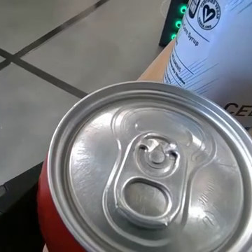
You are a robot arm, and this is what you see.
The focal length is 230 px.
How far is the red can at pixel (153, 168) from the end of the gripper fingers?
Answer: 0.048 meters
